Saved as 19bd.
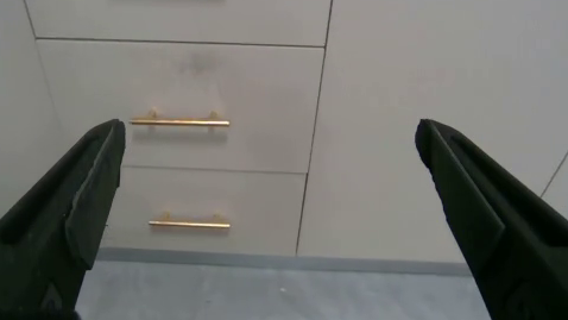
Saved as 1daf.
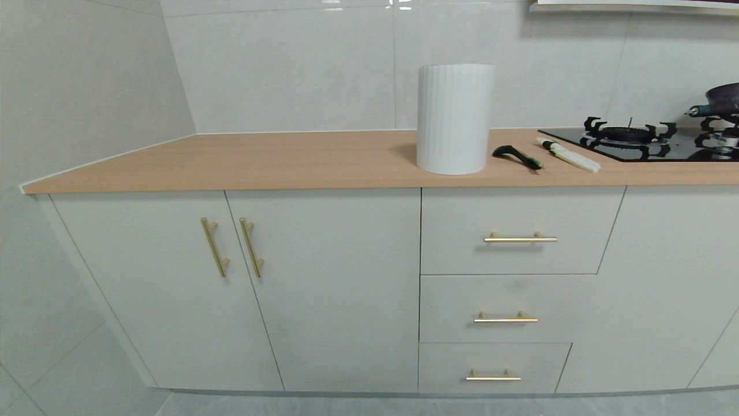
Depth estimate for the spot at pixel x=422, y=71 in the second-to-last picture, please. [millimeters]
About 561 mm

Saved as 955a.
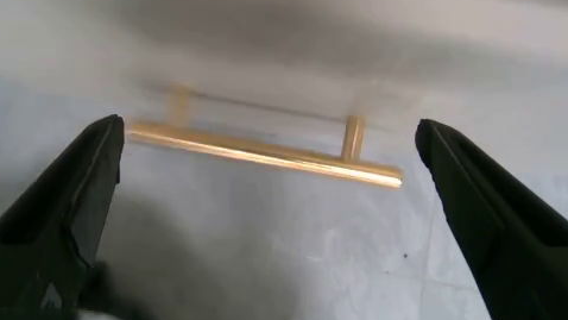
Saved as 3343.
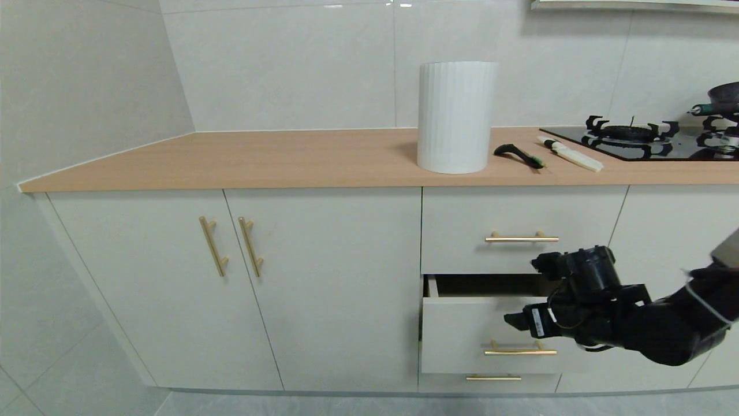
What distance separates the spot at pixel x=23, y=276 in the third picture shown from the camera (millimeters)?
About 66 mm

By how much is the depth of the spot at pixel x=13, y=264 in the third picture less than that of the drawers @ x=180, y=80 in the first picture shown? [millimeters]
473 mm

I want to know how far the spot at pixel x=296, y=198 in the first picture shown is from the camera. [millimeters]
About 709 mm

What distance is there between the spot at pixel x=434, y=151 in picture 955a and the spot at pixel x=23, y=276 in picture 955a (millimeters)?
About 112 mm

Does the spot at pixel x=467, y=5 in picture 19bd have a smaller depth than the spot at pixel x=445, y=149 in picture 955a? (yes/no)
No

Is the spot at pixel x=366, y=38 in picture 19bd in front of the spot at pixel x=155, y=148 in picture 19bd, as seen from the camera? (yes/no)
Yes

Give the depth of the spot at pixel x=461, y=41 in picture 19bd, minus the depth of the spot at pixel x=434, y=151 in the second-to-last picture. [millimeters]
410 mm

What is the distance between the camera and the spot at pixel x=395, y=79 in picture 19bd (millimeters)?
About 567 mm

